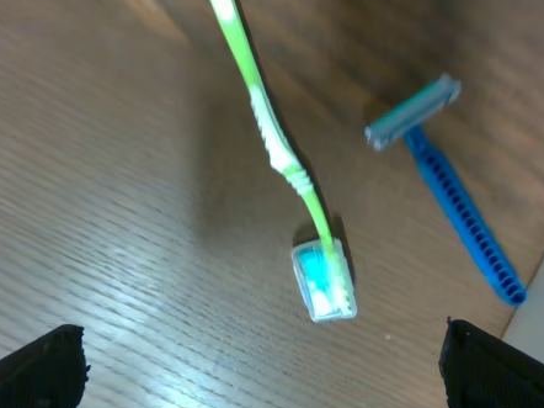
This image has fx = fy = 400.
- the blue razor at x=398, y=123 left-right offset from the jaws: right by 6.2 cm
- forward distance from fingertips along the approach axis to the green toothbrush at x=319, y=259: 8.1 cm
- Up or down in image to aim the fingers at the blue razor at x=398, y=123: up
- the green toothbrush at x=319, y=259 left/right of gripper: right
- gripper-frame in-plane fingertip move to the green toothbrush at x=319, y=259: right by 3.0 cm and down by 3.0 cm
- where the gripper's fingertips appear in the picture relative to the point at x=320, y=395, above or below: above
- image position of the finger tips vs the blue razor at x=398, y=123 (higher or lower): lower
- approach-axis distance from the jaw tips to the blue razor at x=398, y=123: 9.9 cm
